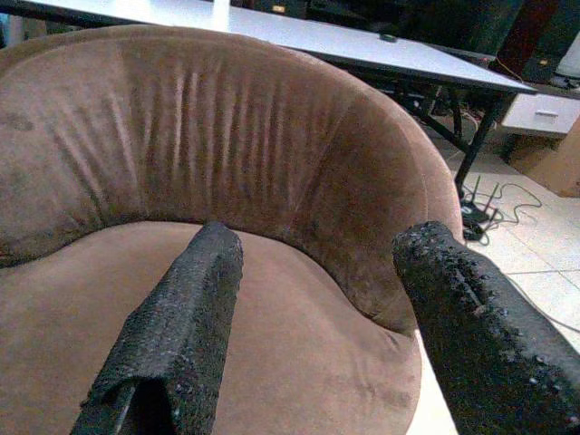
The camera sees pixel (x=276, y=142) at a depth of 73.5 centimeters.
The photo places pixel (x=170, y=176) at a depth of 73.4 centimeters.
Pixel (x=454, y=240) sits 8.8 centimeters from the camera.
Pixel (x=474, y=139) lies at roughly 118.6 centimeters from the camera.
Along the camera's viewing axis, pixel (x=235, y=89) is 72.7 centimeters out.
